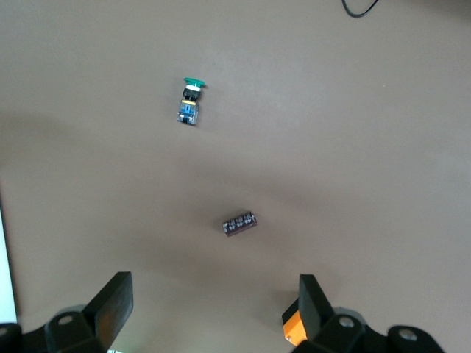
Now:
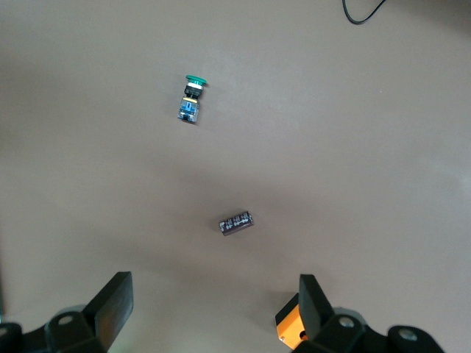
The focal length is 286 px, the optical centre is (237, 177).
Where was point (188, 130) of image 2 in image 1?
[189, 132]
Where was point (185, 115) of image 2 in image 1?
[185, 118]
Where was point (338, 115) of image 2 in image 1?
[339, 112]
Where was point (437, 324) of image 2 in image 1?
[449, 323]
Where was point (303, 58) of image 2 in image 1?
[302, 55]
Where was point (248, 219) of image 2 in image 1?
[251, 219]
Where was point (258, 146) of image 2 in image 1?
[259, 146]
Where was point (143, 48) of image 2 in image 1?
[141, 52]
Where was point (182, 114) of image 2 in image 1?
[182, 117]
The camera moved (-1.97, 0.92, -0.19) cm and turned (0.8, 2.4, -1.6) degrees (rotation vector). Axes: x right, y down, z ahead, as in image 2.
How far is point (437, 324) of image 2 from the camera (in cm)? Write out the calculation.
Same point in image 1: (449, 323)
Lens distortion: small
With the camera's turn undone = (449, 323) rotated by (-0.8, -2.4, 1.6) degrees = (428, 329)
Parallax in x = 428 - 437 = -9 px, too small to triangulate
Depth by eye ≈ 60.9 cm
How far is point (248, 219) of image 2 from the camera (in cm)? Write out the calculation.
Same point in image 1: (251, 219)
Lens distortion: small
With the camera's turn undone = (251, 219) rotated by (-0.8, -2.4, 1.6) degrees = (238, 223)
Parallax in x = 238 - 248 = -10 px
Pixels from centre = 238 - 237 = 1 px
Depth = (focal length × move right - pixels from centre × move ahead) / parallax = (286 × (-1.97) - 1 × (-0.19)) / (-10) = (-563.42 - (-0.19)) / (-10) = -563.23 / (-10) = 56.3 cm
